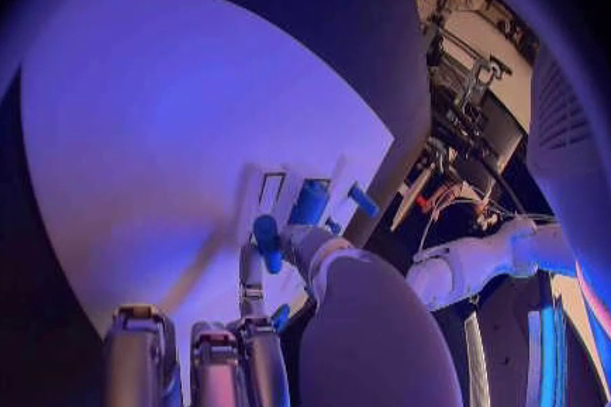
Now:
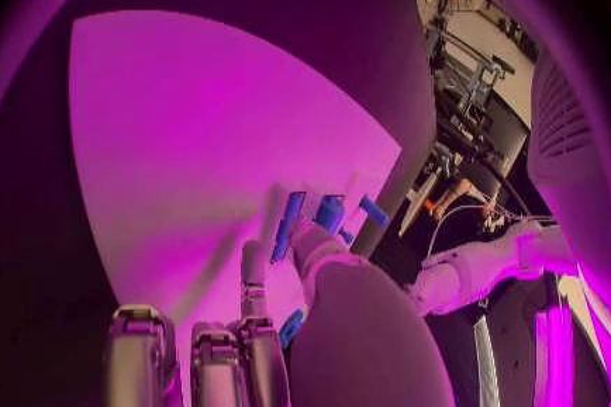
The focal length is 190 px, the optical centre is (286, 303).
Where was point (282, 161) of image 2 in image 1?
[260, 141]
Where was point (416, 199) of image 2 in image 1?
[408, 194]
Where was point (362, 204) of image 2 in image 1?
[351, 194]
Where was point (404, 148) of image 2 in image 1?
[397, 139]
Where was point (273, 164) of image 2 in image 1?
[250, 143]
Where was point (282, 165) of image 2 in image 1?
[260, 145]
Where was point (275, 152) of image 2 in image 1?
[251, 131]
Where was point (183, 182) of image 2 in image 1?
[146, 163]
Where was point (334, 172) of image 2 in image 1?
[320, 157]
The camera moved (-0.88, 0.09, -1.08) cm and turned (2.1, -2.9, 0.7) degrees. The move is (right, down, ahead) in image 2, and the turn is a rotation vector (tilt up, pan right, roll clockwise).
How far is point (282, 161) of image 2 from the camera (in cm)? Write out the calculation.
Same point in image 1: (260, 141)
Lens distortion: too large to triangulate
Estimated depth ≈ 11.1 cm
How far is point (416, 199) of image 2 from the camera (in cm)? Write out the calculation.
Same point in image 1: (408, 194)
Lens distortion: too large to triangulate
Estimated depth ≈ 124.1 cm
